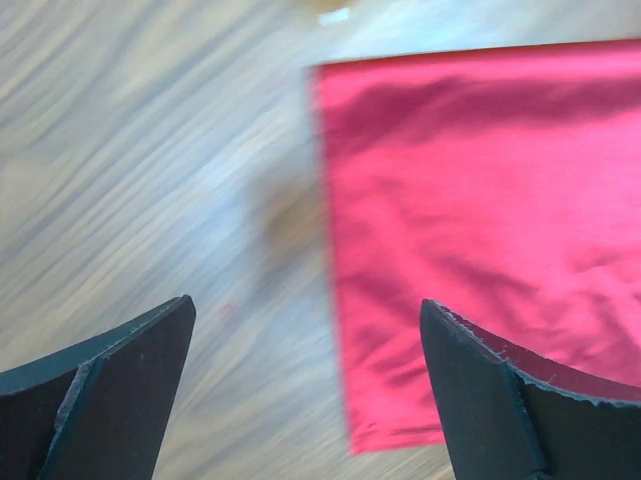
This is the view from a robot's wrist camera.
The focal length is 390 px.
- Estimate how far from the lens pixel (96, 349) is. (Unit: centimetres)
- I'd estimate 9.1 centimetres.
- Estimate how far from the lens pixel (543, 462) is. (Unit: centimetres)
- That's 6.6 centimetres.
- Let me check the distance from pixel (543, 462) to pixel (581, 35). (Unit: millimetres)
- 229 millimetres or so.
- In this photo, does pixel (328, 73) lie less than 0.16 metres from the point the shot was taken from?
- Nope
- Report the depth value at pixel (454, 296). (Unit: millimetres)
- 236 millimetres.
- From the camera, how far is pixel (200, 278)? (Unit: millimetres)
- About 231 millimetres.
